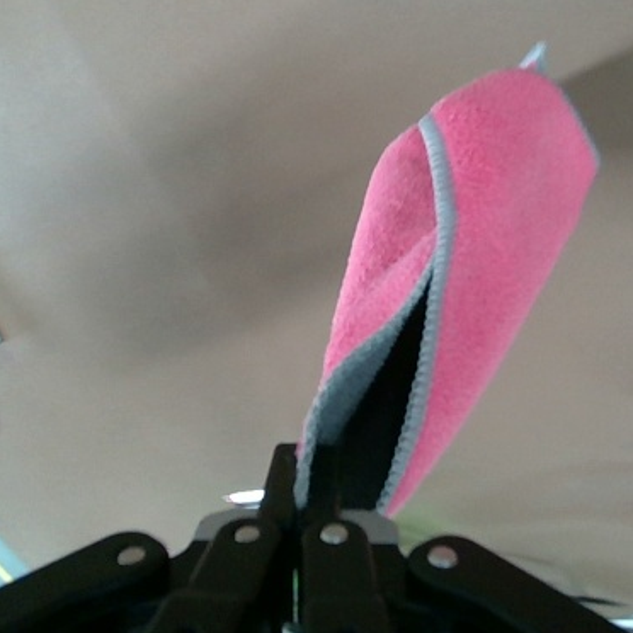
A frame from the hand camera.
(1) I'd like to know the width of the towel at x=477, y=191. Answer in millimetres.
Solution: roughly 51 mm
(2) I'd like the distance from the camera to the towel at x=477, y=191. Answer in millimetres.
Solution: roughly 160 mm
